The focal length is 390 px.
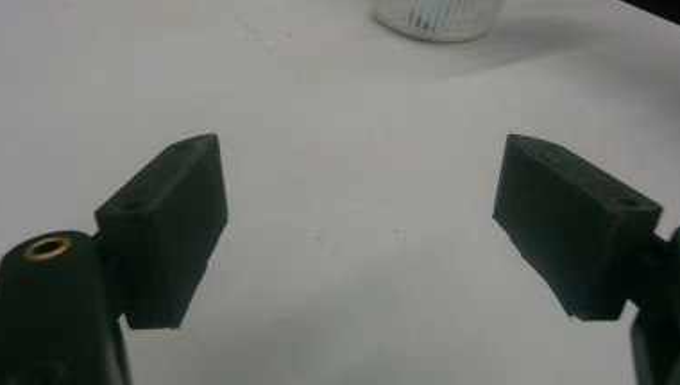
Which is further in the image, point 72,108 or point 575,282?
point 72,108

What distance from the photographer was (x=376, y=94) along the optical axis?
280 mm

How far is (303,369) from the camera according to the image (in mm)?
144

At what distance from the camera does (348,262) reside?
0.179 m

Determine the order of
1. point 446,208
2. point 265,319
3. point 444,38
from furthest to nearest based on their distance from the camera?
1. point 444,38
2. point 446,208
3. point 265,319

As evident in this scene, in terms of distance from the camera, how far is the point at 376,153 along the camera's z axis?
235 millimetres

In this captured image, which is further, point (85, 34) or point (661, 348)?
point (85, 34)

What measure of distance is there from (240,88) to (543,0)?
0.447 metres

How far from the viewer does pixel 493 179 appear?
0.767 feet

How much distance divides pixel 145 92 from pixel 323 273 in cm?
16.7

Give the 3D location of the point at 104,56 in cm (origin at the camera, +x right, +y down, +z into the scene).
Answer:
(-16.2, -9.4, 26.4)

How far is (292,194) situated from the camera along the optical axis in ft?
0.665

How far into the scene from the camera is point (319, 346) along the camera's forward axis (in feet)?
0.496

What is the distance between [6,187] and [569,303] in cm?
22.7

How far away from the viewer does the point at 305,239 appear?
7.27 inches

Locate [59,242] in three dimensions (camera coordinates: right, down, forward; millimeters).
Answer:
(-52, 9, 72)

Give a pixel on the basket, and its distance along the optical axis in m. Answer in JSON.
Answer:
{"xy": [442, 4], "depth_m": 0.322}

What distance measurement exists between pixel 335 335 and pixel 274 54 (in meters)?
0.222
